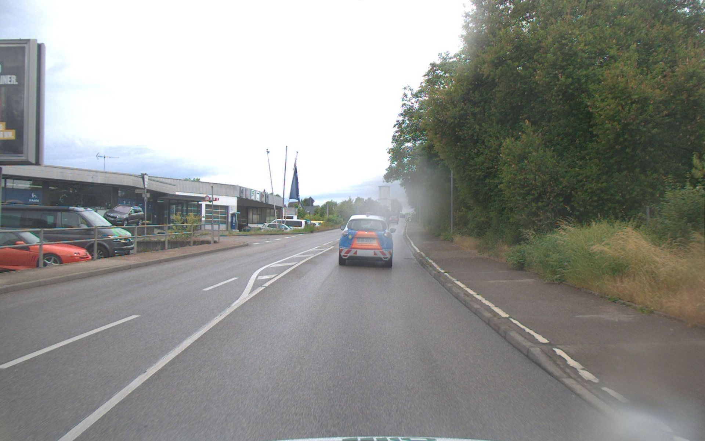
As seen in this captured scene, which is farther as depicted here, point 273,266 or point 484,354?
point 273,266

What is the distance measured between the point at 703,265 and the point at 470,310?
3.93 metres

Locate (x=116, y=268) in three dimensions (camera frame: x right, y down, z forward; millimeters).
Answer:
(-6127, 1236, 15029)

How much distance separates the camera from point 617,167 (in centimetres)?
1733

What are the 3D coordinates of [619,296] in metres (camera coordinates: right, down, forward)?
(4.49, 1.30, 10.18)

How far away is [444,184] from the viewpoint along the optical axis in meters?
41.5

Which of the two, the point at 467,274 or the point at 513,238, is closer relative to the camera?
the point at 467,274

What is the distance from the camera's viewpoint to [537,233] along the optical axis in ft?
60.0

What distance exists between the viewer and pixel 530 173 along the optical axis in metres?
17.9

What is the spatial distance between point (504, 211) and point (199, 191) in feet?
183

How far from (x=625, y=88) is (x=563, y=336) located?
11.0m

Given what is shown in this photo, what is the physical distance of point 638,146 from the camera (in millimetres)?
16525

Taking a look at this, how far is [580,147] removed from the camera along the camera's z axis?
729 inches

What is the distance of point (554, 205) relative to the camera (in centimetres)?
1851

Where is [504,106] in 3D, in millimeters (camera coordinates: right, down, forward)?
(5284, -3793, 21468)

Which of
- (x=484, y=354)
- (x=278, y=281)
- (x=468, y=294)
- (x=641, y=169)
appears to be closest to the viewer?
(x=484, y=354)

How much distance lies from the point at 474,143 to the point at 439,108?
1.79 metres

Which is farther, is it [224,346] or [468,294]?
[468,294]

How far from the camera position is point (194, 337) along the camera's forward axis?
7.29 m

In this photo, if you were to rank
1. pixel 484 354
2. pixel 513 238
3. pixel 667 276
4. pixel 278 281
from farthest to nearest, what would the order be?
pixel 513 238
pixel 278 281
pixel 667 276
pixel 484 354

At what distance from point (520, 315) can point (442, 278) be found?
5732 mm

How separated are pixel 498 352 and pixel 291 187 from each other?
1786 inches

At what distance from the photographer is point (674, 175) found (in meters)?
16.8
